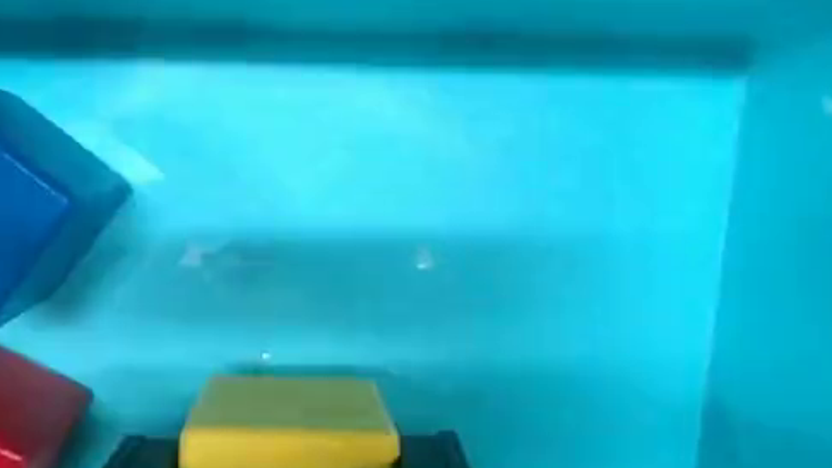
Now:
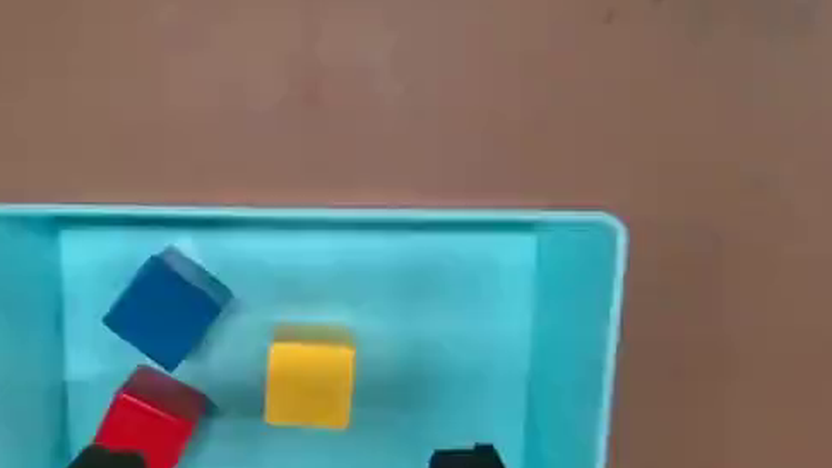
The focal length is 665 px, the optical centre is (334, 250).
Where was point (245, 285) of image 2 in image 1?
[160, 172]
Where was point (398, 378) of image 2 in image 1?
[463, 360]
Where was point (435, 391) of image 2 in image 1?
[535, 387]
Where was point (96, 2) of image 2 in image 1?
out of view
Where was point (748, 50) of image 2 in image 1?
out of view
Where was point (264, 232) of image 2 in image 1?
[197, 62]
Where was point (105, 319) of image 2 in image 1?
out of view
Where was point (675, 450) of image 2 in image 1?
out of view
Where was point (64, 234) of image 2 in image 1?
out of view
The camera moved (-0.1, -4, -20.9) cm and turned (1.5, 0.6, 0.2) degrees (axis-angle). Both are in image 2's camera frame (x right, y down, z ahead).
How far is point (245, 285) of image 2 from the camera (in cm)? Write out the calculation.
In image 1: (160, 172)
Lens distortion: small
With the camera's turn undone = (160, 172) rotated by (-1.5, -0.6, -0.2) degrees = (153, 190)
Parallax in y = 190 - 285 = -95 px
Pixels from centre = 190 - 250 = -60 px
Depth = (focal length · move down - pixels from centre · move ahead) / parallax = (665 · (-4) - (-60) · (-20.9)) / (-95) = (-2660 - 1254) / (-95) = -3914 / (-95) = 41.2 cm
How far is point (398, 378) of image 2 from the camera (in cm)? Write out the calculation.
In image 1: (463, 360)
Lens distortion: small
With the camera's turn undone = (463, 360) rotated by (-1.5, -0.6, -0.2) degrees = (457, 377)
Parallax in x = 457 - 398 = 59 px
Pixels from centre = 457 - 334 = 123 px
Depth = (focal length · move right - pixels from centre · move ahead) / parallax = (665 · (-0.1) - 123 · (-20.9)) / 59 = (-66.5 - (-2570.7)) / 59 = 2504.2 / 59 = 42.4 cm
